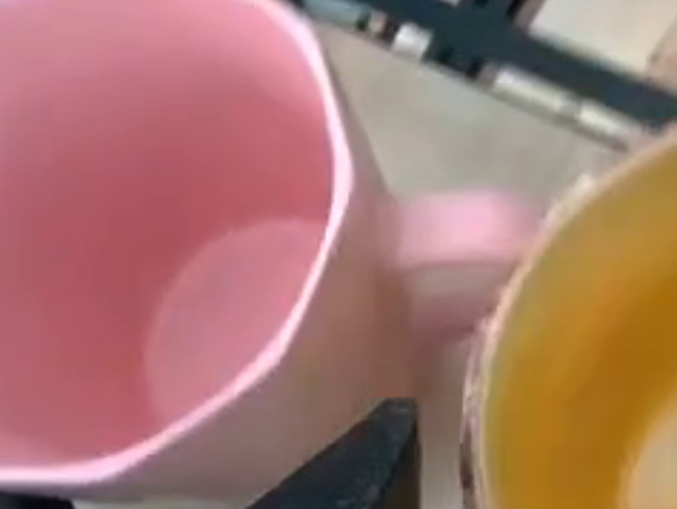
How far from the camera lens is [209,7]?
0.16 meters

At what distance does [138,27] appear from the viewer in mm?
167

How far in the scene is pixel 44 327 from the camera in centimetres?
18.1

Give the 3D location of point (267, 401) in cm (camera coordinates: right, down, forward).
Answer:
(-1.0, 2.2, 14.3)

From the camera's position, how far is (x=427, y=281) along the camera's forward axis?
0.531ft

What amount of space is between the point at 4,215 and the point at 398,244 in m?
0.07

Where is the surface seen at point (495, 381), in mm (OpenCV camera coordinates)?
(21, 17, 124)

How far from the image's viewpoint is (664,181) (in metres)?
0.13

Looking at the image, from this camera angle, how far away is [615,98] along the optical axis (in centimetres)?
20.8

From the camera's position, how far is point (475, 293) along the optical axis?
16.3 cm

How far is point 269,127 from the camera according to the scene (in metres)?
0.18

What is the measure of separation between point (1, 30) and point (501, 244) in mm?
91

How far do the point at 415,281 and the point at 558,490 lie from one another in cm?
4.7

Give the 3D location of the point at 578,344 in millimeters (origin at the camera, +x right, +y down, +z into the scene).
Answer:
(36, 13, 134)

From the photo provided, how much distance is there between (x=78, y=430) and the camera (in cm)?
17.6
